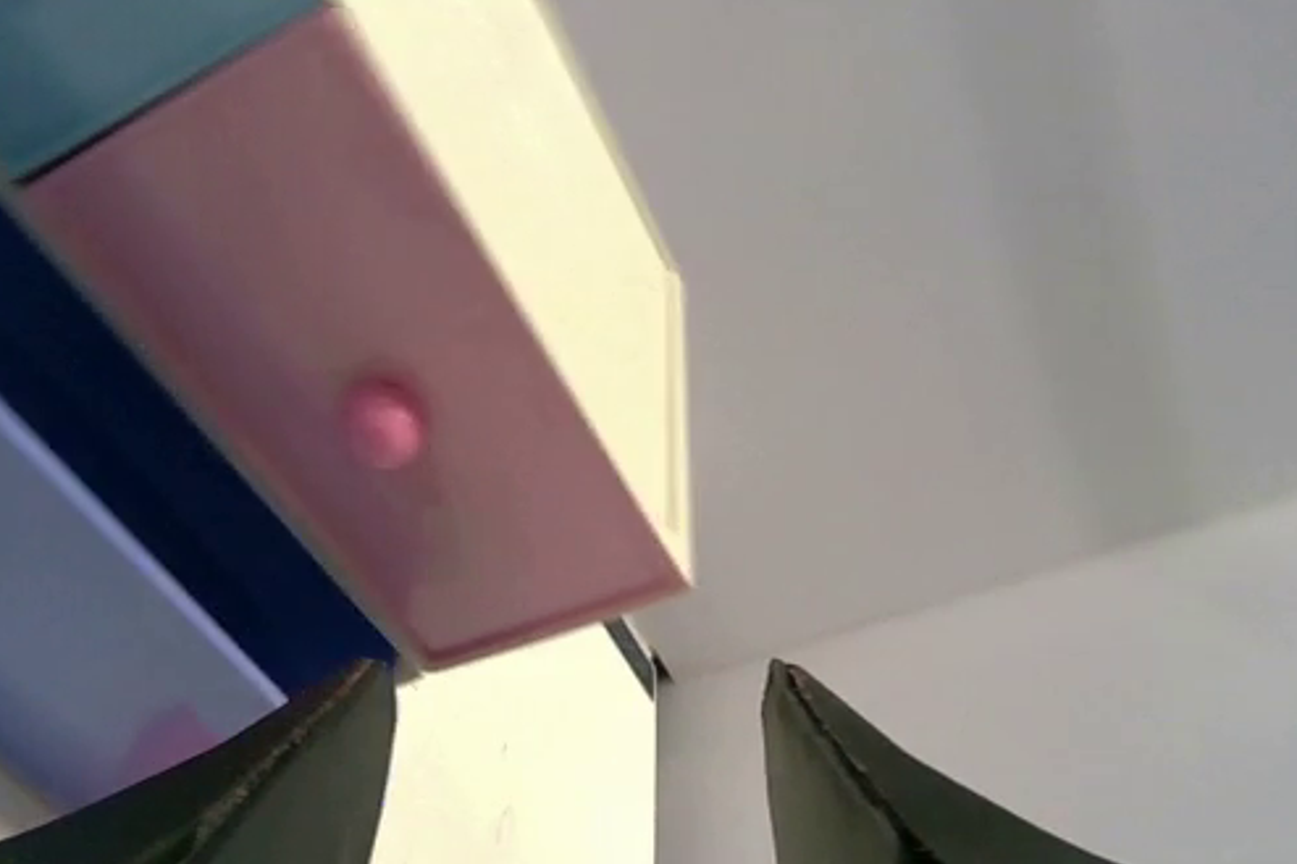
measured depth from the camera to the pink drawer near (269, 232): 8 in
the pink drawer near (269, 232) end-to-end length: 6 in
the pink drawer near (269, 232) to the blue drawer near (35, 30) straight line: 2 in
